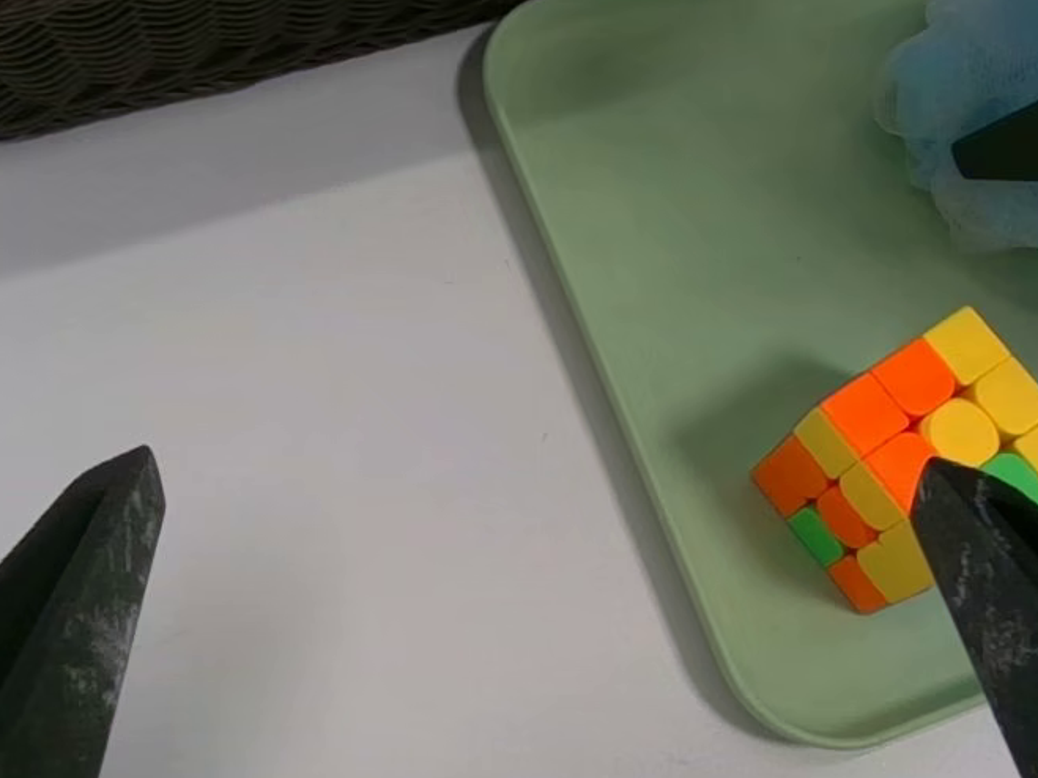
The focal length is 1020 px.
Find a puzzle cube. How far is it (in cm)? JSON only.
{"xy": [950, 403], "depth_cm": 26.3}
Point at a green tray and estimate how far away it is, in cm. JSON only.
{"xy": [761, 262], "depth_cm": 33.6}
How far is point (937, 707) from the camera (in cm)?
29.3
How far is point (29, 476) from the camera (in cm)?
30.7
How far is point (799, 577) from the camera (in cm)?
30.6
